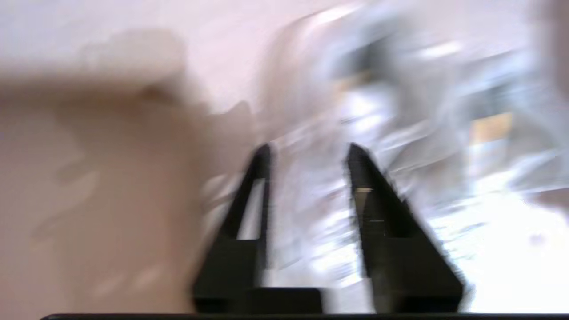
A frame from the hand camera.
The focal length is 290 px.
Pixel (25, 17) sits 247 mm from the camera.
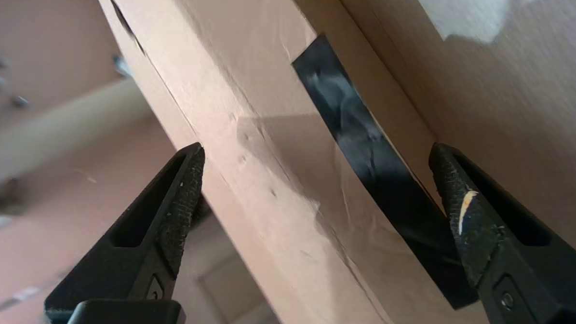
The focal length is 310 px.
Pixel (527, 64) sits 155 mm from the camera.
